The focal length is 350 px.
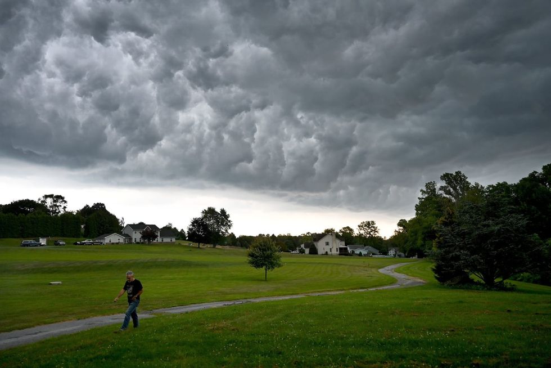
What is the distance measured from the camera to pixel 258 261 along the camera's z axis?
158ft

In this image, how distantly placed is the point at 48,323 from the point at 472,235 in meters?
32.6

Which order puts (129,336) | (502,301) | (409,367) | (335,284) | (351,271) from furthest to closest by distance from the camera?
(351,271), (335,284), (502,301), (129,336), (409,367)

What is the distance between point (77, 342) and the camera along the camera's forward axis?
1274cm

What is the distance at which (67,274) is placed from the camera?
163 ft

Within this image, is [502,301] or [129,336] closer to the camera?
[129,336]

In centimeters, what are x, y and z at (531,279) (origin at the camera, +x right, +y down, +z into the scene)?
(3388, 1268, 4653)

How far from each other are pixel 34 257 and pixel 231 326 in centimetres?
7321

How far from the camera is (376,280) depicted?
45844 millimetres

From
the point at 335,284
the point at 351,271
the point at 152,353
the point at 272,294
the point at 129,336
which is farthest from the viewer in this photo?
the point at 351,271

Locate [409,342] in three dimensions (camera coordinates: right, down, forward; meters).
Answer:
(4.30, 5.08, 11.29)

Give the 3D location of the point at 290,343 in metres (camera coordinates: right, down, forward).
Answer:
(0.51, 5.27, 11.62)

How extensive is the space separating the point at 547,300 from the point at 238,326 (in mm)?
19410

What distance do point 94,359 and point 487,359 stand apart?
11142 mm

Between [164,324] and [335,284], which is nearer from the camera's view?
[164,324]

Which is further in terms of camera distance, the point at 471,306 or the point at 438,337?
the point at 471,306

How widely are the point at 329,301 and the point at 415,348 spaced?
39.0 feet

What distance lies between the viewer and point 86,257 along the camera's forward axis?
74.5 metres

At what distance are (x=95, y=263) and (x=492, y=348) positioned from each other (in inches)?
2567

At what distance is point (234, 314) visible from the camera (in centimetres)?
1761

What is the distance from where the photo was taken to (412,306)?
61.7ft

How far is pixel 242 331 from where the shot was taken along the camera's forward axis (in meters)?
13.7

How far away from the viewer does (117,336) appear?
13344 mm
